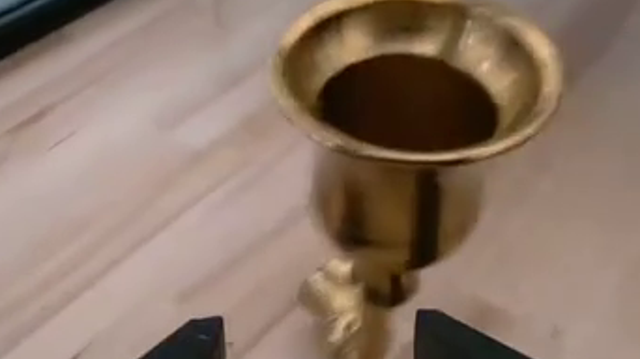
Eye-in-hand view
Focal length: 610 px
The segment joining the surface at (543,150) and the upright gold candlestick at (408,100) has a length of 238 millimetres.
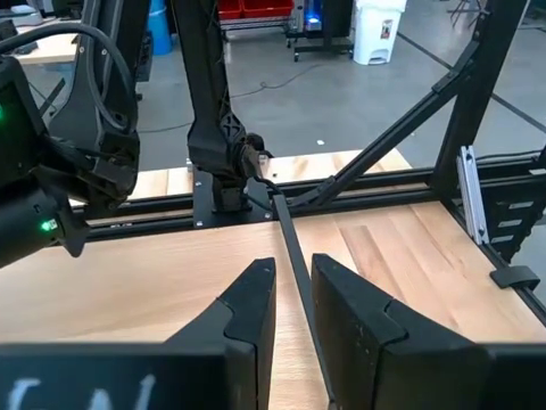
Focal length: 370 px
The segment joining the thin black candlestick stem at (296,256) and the surface at (518,111) has a length of 3196 millimetres.
